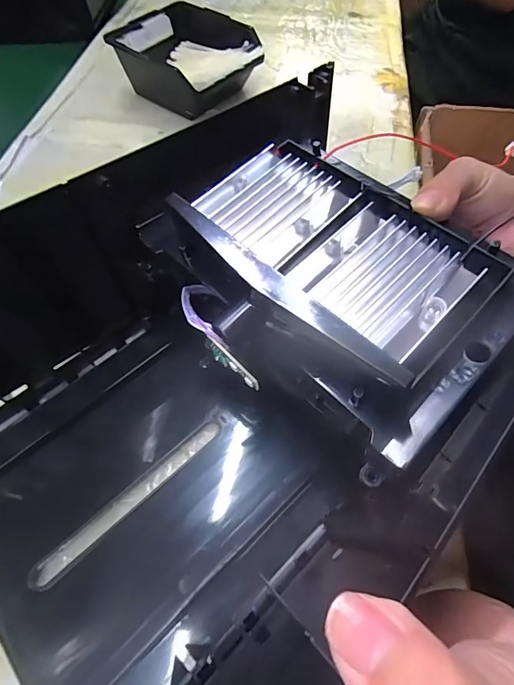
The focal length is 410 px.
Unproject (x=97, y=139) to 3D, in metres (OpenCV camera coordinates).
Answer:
(-0.170, -0.218, 0.441)

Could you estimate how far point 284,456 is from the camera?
0.257m

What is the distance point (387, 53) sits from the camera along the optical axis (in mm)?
516

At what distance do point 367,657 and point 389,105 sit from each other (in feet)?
1.700

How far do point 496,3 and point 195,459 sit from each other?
37.35 inches

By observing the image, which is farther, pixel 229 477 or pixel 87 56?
pixel 87 56

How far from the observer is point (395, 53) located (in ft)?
1.689

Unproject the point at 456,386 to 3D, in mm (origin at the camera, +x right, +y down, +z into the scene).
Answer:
(88, 19, 178)

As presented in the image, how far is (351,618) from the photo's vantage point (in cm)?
11.2

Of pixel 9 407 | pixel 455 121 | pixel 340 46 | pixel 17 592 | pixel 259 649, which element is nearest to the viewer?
pixel 259 649

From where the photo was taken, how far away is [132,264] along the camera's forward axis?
0.263 m

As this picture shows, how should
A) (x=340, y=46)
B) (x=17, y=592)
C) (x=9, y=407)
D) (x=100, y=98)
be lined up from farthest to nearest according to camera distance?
(x=340, y=46) → (x=100, y=98) → (x=9, y=407) → (x=17, y=592)

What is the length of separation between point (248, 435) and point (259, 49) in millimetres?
410

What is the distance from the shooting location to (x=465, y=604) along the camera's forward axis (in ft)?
0.548

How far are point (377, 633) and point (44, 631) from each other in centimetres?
19.6

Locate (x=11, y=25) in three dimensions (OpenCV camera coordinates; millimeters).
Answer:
(-367, -477, 615)

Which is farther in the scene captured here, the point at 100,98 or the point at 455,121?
the point at 455,121

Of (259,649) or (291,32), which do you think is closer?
(259,649)

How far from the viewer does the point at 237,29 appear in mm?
445

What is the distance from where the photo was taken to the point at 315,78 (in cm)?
25.9

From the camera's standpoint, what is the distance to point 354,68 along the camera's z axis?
0.504 meters

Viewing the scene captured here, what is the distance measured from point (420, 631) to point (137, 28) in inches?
22.44

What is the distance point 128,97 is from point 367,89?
11.30 inches
